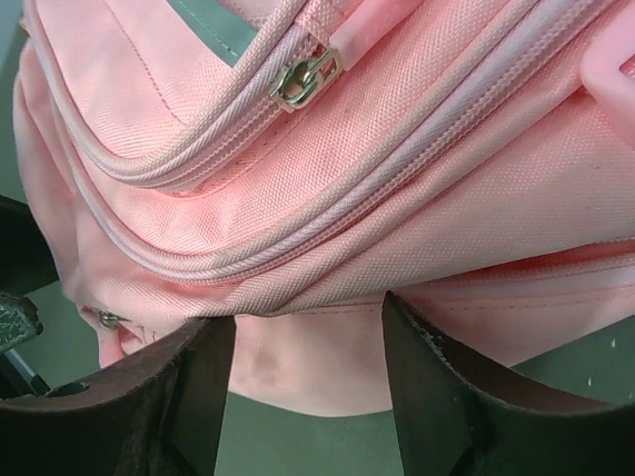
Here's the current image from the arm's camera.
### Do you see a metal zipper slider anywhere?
Yes

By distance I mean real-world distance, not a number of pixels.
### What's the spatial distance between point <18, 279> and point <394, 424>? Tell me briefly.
Somewhere around 20.7 cm.

